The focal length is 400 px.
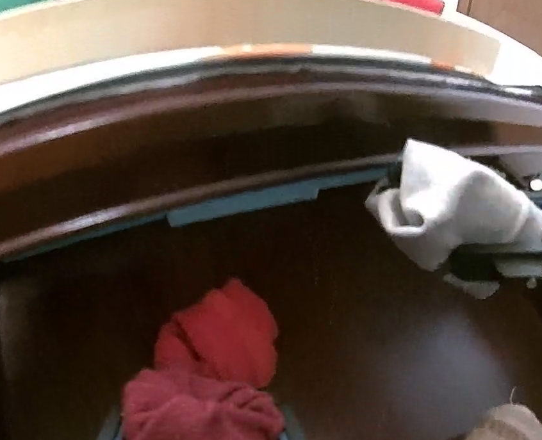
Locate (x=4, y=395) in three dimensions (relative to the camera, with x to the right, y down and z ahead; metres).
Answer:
(-0.139, 0.086, 0.155)

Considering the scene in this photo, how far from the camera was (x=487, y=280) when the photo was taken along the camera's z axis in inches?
5.53

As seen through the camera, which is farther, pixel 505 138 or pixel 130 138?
pixel 505 138

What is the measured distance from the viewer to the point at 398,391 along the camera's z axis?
0.203 meters

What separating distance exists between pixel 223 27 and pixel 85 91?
2.54 inches

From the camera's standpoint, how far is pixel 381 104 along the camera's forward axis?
16.7cm

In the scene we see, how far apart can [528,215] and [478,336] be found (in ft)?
0.465

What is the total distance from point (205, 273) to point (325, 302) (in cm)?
7.7

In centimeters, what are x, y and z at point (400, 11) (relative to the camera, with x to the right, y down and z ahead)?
(6.5, -10.4, 16.5)

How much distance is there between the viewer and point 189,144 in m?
0.138

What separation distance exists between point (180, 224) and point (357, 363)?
0.147m

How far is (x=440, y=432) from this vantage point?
188 mm

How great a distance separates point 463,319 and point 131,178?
0.238 meters

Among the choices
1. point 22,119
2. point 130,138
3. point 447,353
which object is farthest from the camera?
point 447,353

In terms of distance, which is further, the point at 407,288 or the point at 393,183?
the point at 407,288

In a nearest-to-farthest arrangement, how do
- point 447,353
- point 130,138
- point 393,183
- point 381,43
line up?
point 130,138 → point 393,183 → point 381,43 → point 447,353

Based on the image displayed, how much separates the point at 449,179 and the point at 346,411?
13.1 centimetres

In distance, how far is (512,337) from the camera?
250 mm

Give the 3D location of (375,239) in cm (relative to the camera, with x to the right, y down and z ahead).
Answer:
(8.0, 1.2, 29.3)

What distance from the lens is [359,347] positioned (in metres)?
0.221

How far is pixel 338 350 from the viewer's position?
0.217 metres

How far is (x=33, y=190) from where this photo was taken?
0.383 feet

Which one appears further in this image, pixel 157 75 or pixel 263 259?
pixel 263 259
